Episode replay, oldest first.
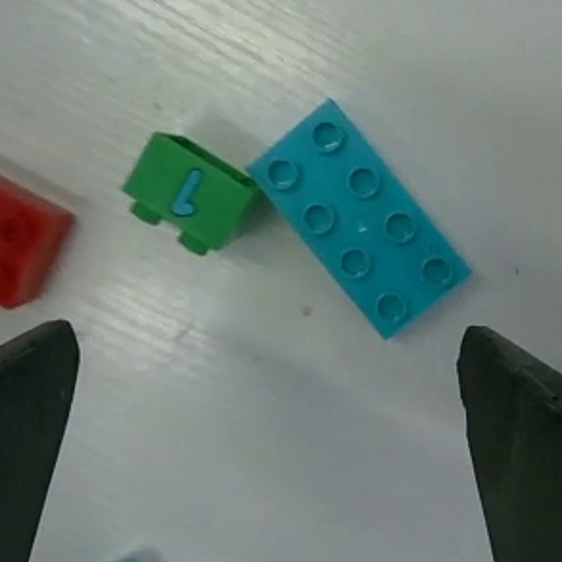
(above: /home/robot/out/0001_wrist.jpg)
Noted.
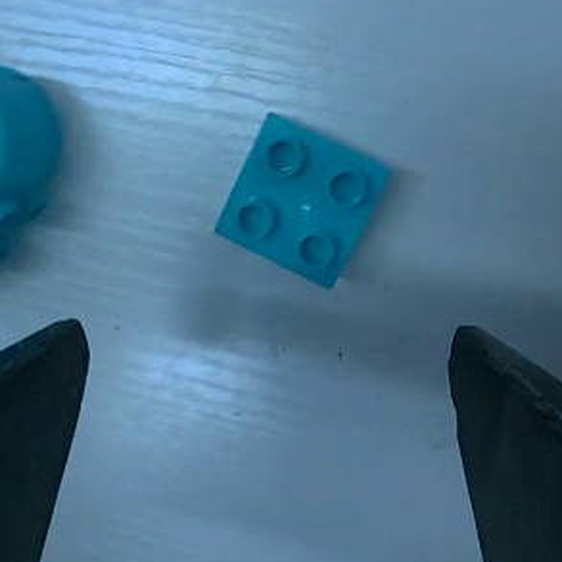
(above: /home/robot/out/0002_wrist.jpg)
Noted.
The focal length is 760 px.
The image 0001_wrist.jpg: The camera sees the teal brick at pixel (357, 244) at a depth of 21.1 centimetres.
